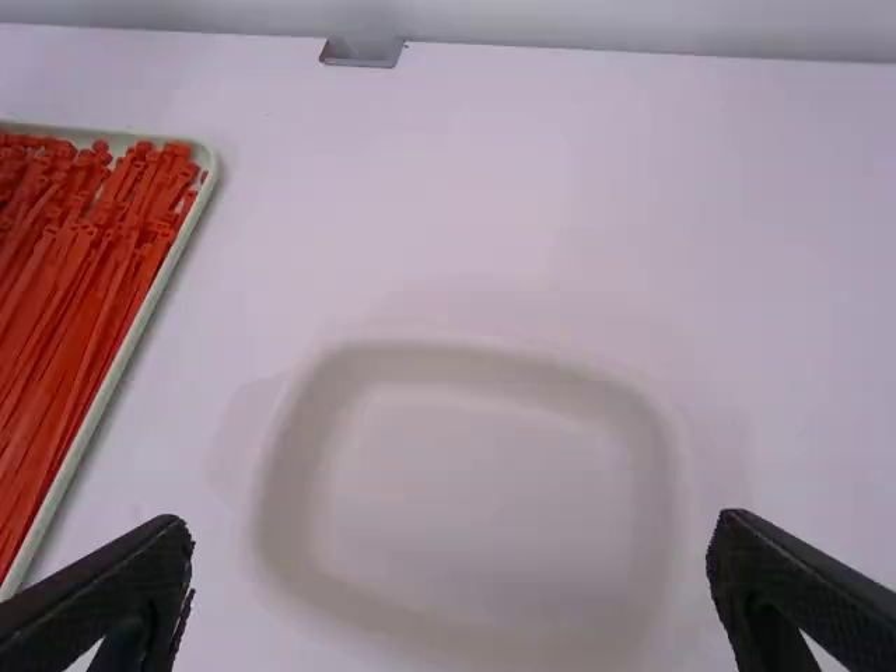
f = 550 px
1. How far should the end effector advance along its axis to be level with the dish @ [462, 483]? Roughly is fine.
15 cm
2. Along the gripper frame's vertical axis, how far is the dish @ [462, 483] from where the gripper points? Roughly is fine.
down 11 cm
